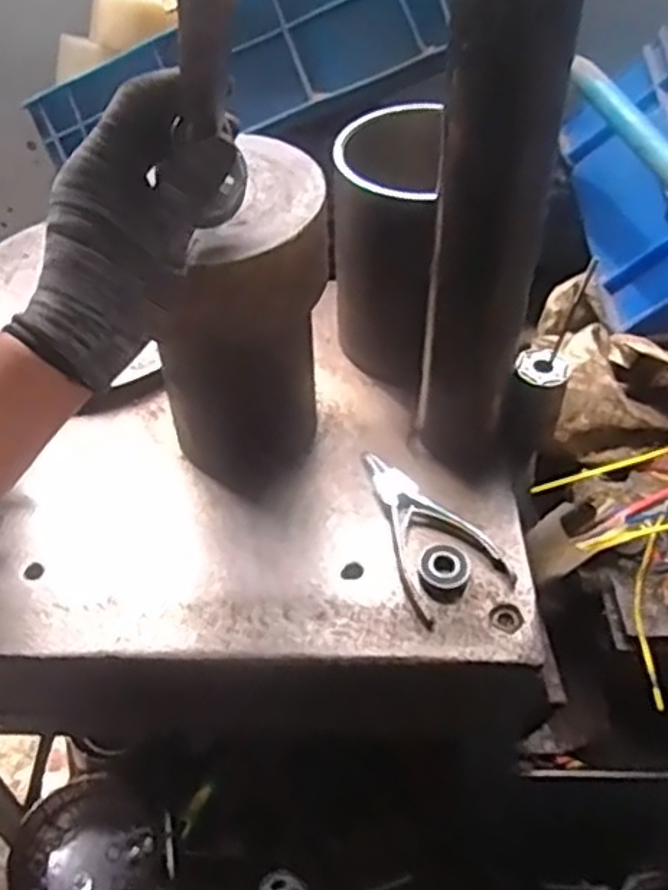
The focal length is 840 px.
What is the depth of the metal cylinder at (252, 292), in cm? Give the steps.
Opposite edges: (257, 134), (229, 488)
Actual size across the line of sight ≈ 25.0 cm
Size in the image = √((257 - 229)² + (488 - 134)²) = 355 px
Depth = focal length · actual size / size in the image = 840 · 25.0 / 355 = 59.2 cm
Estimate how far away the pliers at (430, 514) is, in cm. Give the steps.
Opposite edges: (363, 455), (514, 587)
Actual size across the line of sight ≈ 14.1 cm
Size in the image = √((514 - 363)² + (587 - 455)²) = 201 px
Depth = focal length · actual size / size in the image = 840 · 14.1 / 201 = 58.9 cm
